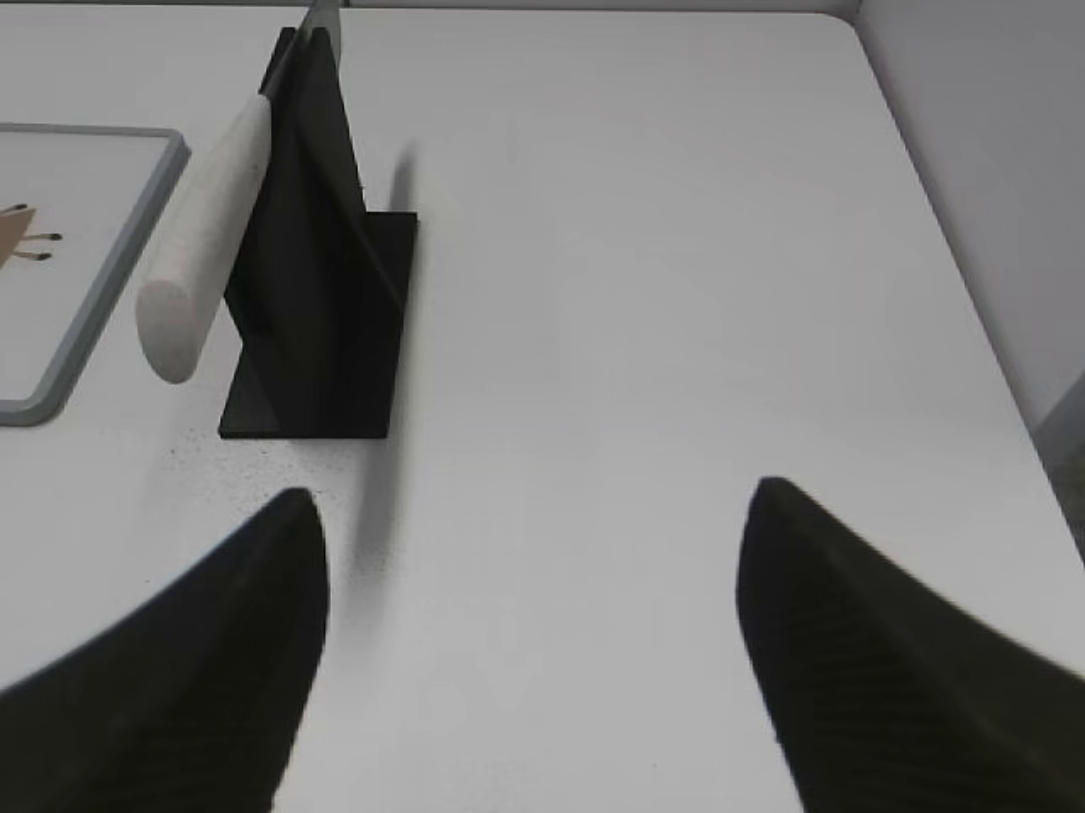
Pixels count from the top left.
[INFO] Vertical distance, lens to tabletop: 325 mm.
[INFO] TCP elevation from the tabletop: 214 mm.
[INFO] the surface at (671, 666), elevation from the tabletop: 0 mm.
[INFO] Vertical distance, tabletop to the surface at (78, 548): 0 mm.
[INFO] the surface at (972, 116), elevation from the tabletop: 42 mm.
